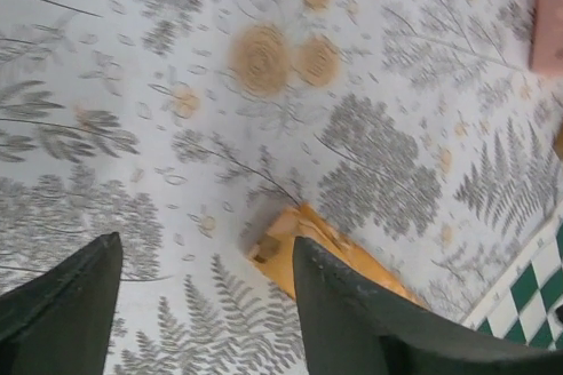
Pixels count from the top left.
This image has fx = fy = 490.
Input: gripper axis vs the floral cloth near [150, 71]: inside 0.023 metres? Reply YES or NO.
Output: NO
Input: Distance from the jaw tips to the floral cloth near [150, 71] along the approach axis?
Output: Roughly 11.5 centimetres ahead of the tips.
